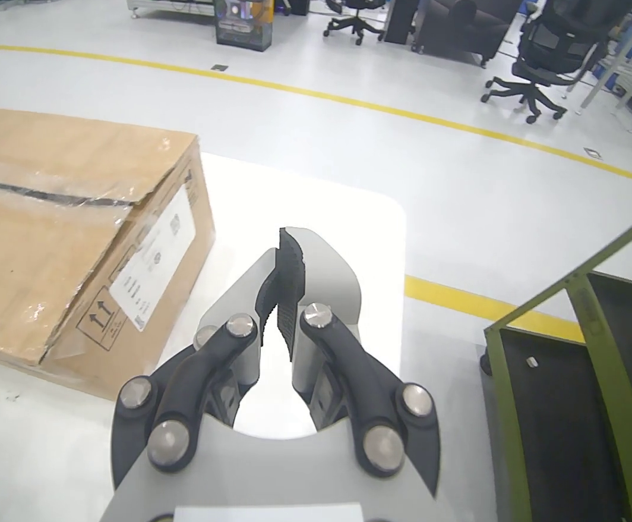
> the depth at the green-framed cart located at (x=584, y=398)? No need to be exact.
Approx. 32 inches.
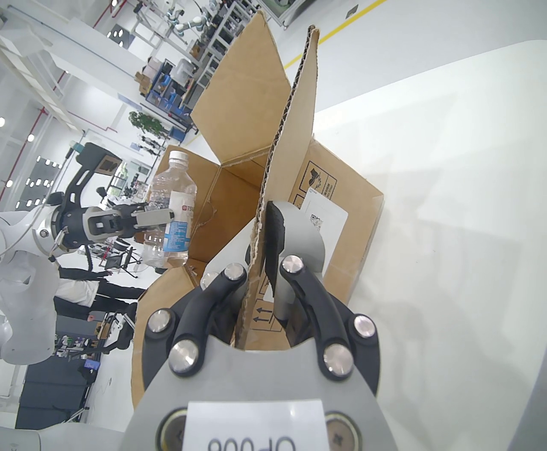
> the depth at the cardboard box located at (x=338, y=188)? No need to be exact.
Approx. 9 inches.
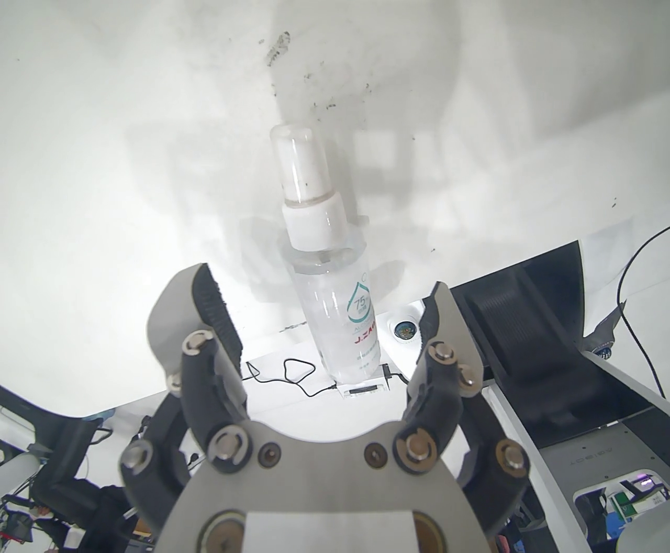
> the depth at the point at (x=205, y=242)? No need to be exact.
Approx. 6 inches.
